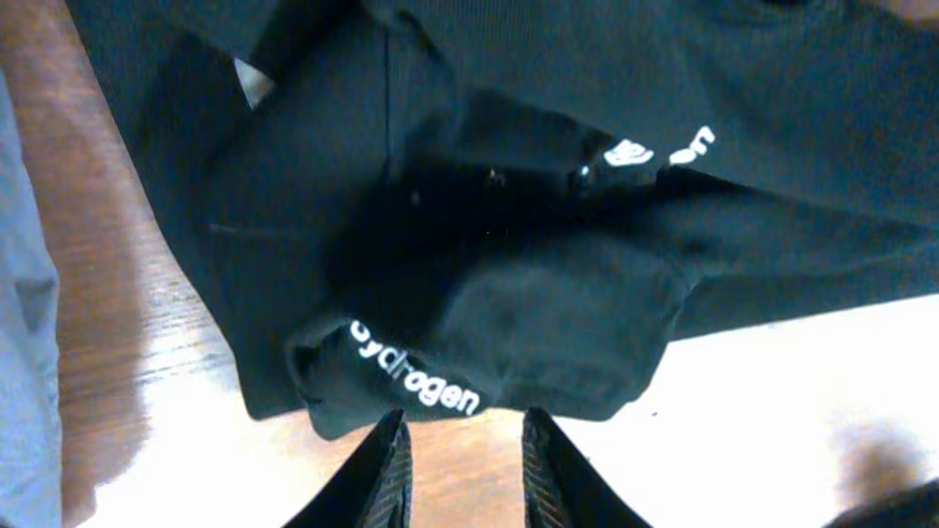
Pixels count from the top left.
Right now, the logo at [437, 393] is 7.8 cm from the gripper tips.
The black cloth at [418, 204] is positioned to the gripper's left.
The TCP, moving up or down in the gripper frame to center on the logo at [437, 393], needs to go 4.5 cm down.
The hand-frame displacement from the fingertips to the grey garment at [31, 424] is 13.0 cm left, 3.2 cm down and 3.4 cm forward.
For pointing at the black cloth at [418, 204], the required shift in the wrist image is up.
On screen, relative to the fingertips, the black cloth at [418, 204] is higher.
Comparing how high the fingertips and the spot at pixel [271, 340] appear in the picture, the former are lower.
